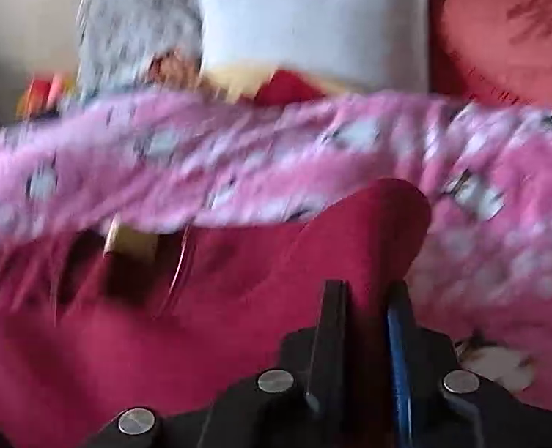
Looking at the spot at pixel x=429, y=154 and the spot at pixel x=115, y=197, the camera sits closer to the spot at pixel x=429, y=154.
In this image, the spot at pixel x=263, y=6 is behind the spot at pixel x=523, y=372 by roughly 19.2 in.
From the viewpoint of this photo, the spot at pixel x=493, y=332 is 7.9 in away.
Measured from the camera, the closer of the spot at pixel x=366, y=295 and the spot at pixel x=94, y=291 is the spot at pixel x=366, y=295.
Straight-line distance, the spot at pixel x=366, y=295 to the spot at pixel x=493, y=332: 4.9 in.
